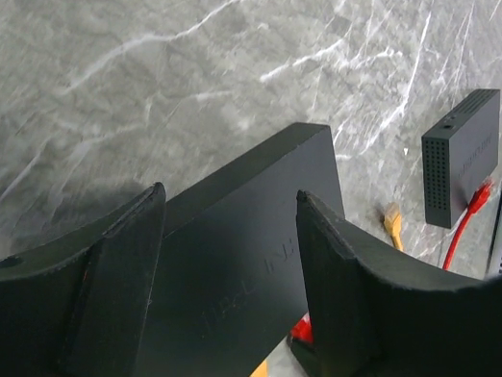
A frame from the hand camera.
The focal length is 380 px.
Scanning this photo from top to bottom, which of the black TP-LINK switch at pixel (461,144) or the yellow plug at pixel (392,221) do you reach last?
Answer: The yellow plug.
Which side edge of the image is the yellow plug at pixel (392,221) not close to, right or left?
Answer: Left.
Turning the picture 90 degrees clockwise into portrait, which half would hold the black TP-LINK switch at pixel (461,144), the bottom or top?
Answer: Bottom.
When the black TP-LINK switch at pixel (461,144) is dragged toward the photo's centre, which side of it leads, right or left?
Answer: Left.
